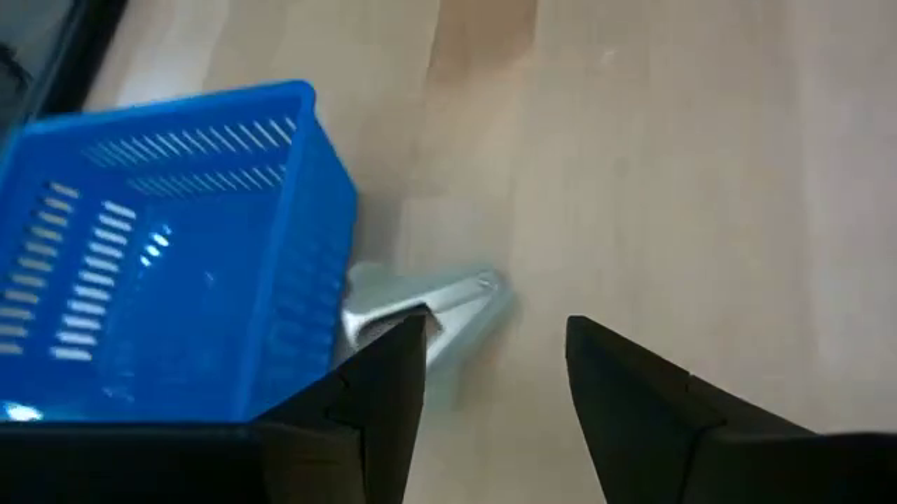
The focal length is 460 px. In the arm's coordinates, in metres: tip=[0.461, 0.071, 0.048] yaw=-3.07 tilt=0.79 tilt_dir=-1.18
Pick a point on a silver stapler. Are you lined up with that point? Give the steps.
Silver stapler: pixel (422, 304)
Spot straight below the gripper: (528, 367)
Error right in the image ≈ -0.032 m
Error up in the image ≈ 0.020 m
Image right, in the arm's axes = (cos(yaw), sin(yaw)) = (cos(-3.07), sin(-3.07)) = (-0.997, -0.072)
Image up, in the arm's axes = (-sin(yaw), cos(yaw)) = (0.072, -0.997)
Move = error right × image right + error up × image up = -0.032 × (-0.997, -0.072) + 0.020 × (0.072, -0.997) = (0.033, -0.018) m
New position = tip + move = (0.461, 0.071) + (0.033, -0.018) = (0.494, 0.053) m
Distance to move = √(0.033² + (-0.018)²) = 0.038 m
Lined up (within 0.02 m)? 0.038 ≥ 0.02, so no
